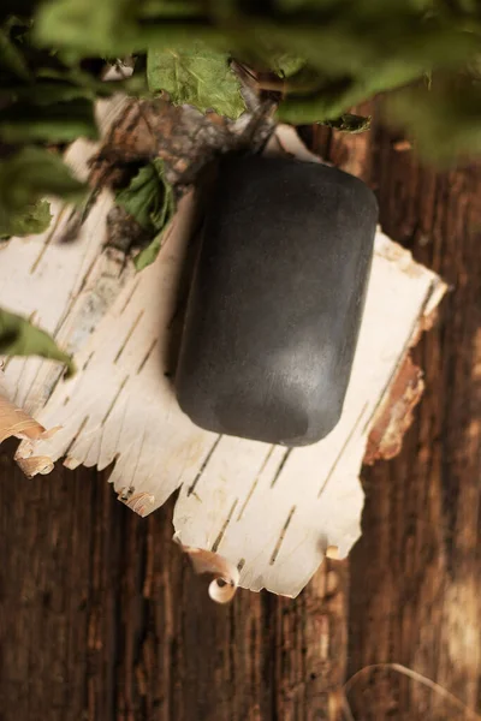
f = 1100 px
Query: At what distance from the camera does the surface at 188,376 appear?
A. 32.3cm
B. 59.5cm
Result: A
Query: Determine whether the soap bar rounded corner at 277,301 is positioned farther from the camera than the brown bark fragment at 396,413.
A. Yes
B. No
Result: B
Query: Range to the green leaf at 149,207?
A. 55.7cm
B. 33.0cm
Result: B
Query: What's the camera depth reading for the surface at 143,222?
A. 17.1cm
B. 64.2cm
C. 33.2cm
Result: C
